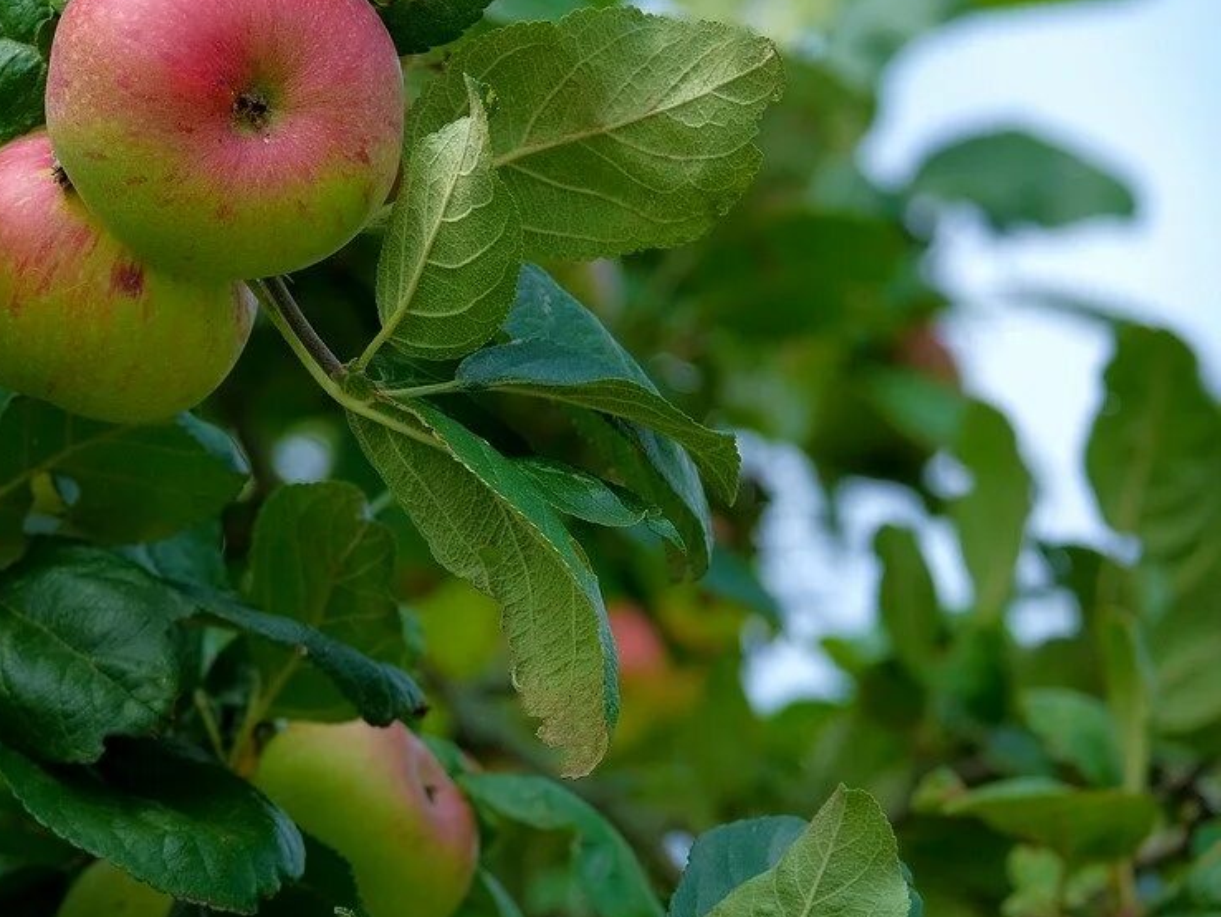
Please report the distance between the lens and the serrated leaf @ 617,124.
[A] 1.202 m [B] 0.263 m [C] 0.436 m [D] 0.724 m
[D] 0.724 m
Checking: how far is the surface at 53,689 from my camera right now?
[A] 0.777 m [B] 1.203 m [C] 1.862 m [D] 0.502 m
[A] 0.777 m
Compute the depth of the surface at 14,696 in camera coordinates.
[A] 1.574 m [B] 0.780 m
[B] 0.780 m
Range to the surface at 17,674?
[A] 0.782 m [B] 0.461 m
[A] 0.782 m
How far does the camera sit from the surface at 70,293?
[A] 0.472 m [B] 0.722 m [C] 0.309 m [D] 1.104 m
[B] 0.722 m
